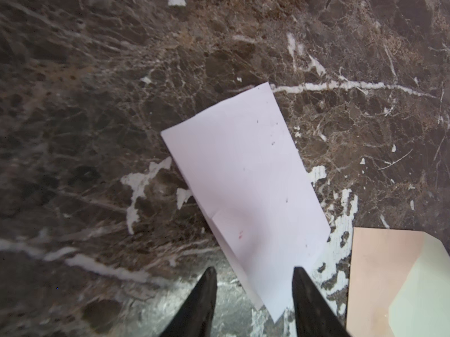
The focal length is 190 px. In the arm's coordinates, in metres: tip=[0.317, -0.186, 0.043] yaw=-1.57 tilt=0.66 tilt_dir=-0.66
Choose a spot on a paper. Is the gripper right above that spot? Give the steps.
Paper: at (233, 150)
Spot straight below the gripper: (240, 266)
Offset right in the image ~ -0.001 m
Offset up in the image ~ 0.062 m
Image right, in the arm's axes = (cos(yaw), sin(yaw)) = (cos(-1.57), sin(-1.57)) = (0.001, -1.000)
Image up, in the arm's axes = (-sin(yaw), cos(yaw)) = (1.000, 0.001)
Move = offset right * image right + offset up * image up = -0.001 * (0.001, -1.000) + 0.062 * (1.000, 0.001) = (0.062, 0.001) m
New position = tip + move = (0.317, -0.186) + (0.062, 0.001) = (0.379, -0.185) m
Distance to move = sqrt(0.062**2 + 0.001**2) = 0.062 m
Lined up (within 0.02 m)? 0.062 >= 0.02, so no
